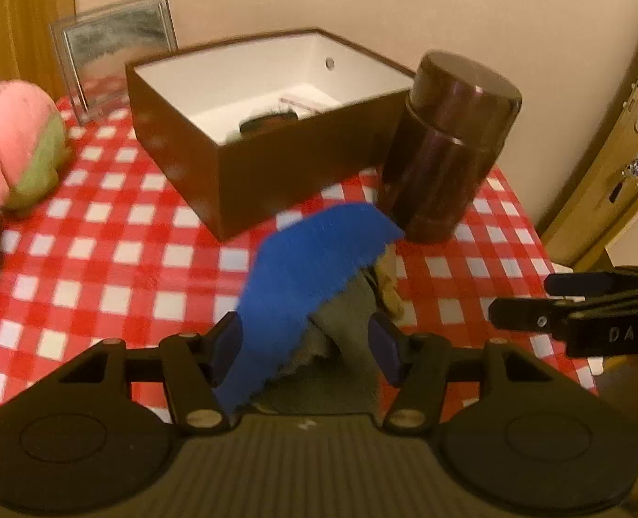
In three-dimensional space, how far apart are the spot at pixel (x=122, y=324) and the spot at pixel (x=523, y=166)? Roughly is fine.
94 centimetres
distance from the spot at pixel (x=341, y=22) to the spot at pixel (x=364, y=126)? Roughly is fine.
31 centimetres
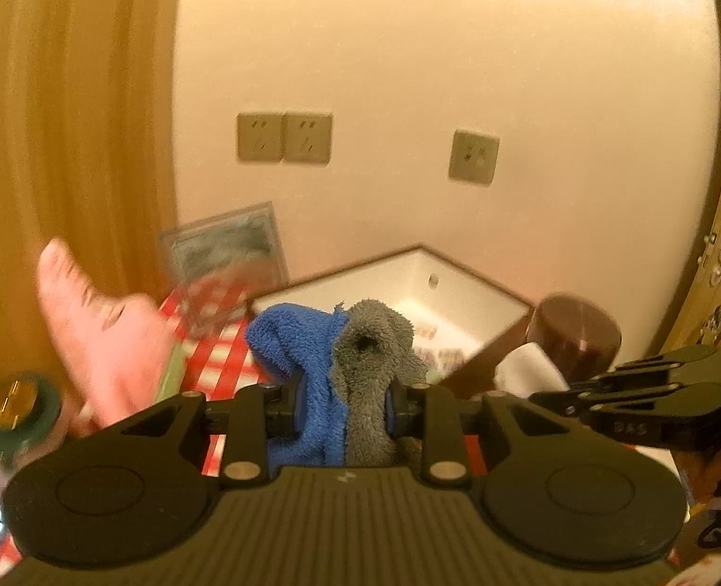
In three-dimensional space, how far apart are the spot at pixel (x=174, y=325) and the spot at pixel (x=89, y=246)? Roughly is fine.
21 centimetres
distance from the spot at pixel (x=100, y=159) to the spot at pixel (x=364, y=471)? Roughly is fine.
51 centimetres
